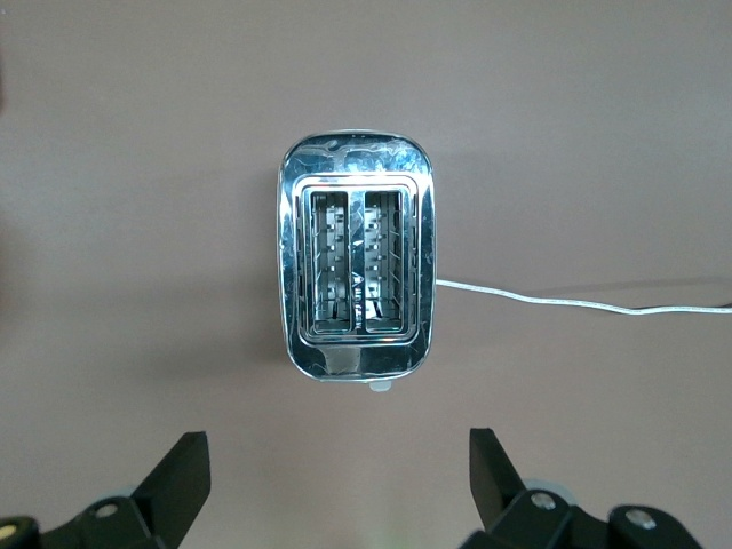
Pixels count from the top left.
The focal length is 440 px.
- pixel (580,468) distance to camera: 68 cm
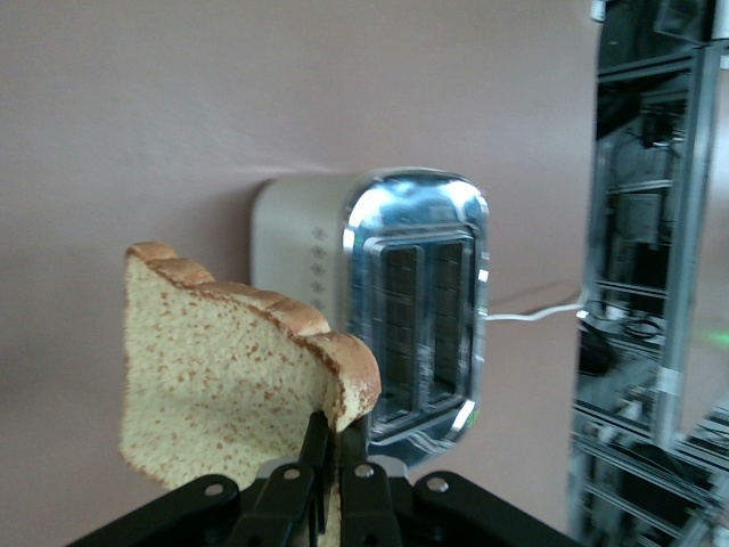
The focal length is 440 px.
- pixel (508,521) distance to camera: 9 cm
